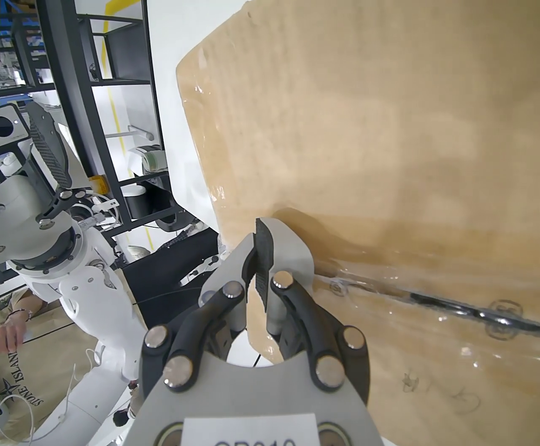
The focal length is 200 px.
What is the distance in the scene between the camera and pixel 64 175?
0.134 meters

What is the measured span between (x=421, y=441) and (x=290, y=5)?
21.3 cm

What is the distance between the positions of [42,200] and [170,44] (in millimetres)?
304

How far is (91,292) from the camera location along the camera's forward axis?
28.2 cm

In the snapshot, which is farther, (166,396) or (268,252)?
(268,252)

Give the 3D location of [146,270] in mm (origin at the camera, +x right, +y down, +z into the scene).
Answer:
(-449, 179, 782)

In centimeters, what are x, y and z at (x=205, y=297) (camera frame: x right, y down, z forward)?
(-2.4, 3.1, 8.5)

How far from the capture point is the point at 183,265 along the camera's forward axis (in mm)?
872

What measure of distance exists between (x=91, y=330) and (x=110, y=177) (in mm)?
392

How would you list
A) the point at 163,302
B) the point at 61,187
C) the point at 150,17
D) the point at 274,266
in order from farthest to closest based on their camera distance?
1. the point at 163,302
2. the point at 150,17
3. the point at 61,187
4. the point at 274,266

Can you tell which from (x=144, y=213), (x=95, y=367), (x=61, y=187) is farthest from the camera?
(x=144, y=213)

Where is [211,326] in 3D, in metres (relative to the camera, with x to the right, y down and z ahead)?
(-0.018, 0.035, 0.070)

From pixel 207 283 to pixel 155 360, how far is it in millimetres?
34

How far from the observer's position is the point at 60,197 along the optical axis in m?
0.149

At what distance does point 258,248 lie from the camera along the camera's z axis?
0.109 metres

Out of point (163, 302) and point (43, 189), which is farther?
point (163, 302)

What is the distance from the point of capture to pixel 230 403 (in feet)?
0.171

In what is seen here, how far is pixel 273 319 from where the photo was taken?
3.45 inches

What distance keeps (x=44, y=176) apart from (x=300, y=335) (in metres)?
0.206

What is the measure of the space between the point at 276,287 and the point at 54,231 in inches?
8.80

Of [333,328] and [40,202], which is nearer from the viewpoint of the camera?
[333,328]

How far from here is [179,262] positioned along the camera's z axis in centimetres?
86.1

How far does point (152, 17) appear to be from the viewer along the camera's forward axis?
29.8 cm
